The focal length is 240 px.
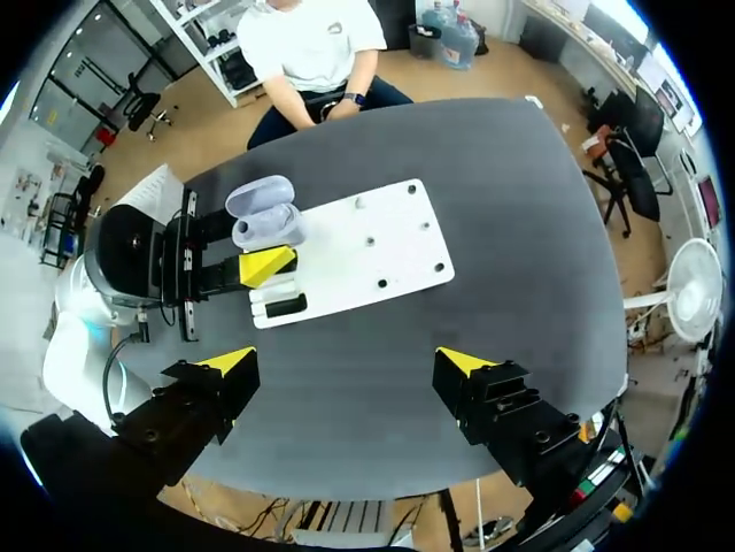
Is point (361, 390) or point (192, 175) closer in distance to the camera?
point (361, 390)

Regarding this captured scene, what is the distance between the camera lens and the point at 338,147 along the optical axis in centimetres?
38.7

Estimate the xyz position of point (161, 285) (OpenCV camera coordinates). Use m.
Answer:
(-0.160, 0.015, 0.155)

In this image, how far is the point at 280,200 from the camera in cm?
14.7

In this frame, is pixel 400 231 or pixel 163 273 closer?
pixel 163 273

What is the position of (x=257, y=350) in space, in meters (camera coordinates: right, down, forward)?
(-0.148, 0.126, 0.340)

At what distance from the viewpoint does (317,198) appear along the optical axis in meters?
0.372

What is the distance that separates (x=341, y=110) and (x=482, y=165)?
0.503 meters

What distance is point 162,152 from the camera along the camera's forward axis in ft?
5.363

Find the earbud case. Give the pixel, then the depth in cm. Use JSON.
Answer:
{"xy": [265, 224], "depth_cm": 14.8}

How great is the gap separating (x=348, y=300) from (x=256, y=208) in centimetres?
20.5

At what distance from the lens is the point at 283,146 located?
409 millimetres

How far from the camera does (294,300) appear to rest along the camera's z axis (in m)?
0.319

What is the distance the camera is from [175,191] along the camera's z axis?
40.6cm

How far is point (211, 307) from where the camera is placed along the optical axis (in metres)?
0.367

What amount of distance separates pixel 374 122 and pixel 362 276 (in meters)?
0.285

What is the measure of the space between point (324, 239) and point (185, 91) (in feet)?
11.047

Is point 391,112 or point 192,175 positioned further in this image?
point 192,175
